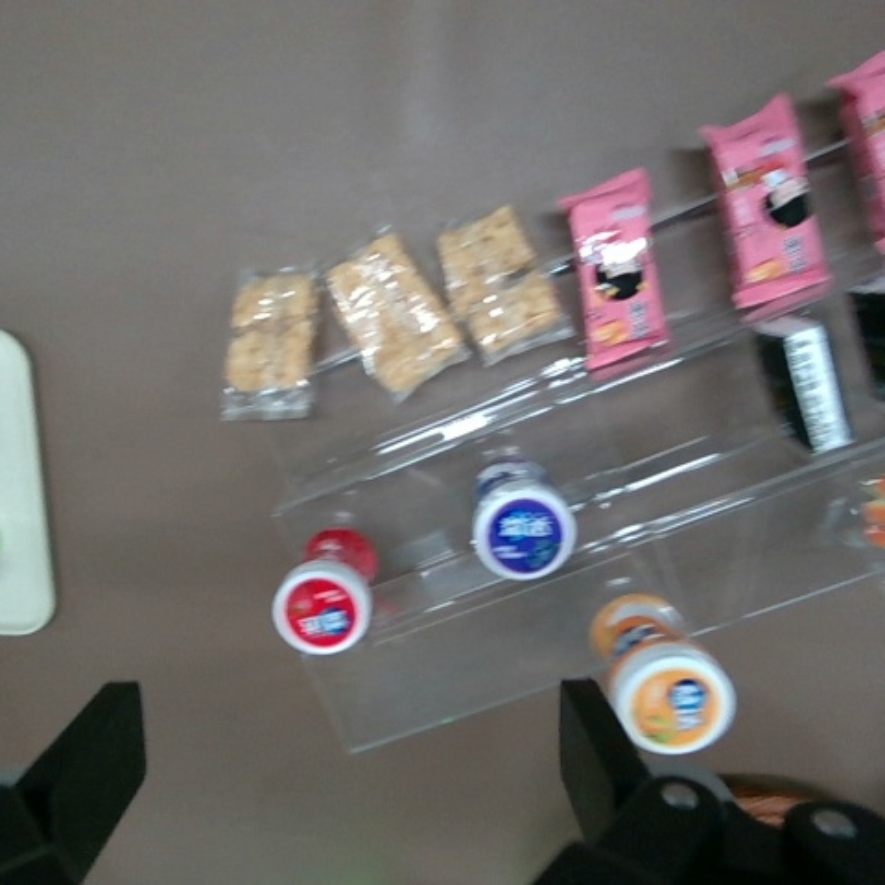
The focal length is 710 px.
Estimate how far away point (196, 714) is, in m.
0.63
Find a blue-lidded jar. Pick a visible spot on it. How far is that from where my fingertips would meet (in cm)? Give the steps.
Where the fingertips would meet: at (357, 687), depth ≈ 15.5 cm
Blue-lidded jar: at (524, 524), depth ≈ 40.0 cm
Forward = object depth - fingertip depth = 40.0 - 15.5 = 24.5 cm
Right of the fingertips ≈ 7.8 cm
Down from the fingertips ≈ -0.8 cm
Straight-line distance = sqrt(forward^2 + right^2 + down^2) = sqrt(24.5^2 + 7.8^2 + (-0.8)^2) = 25.7 cm
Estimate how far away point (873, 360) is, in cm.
42.8
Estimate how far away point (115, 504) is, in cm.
59.6
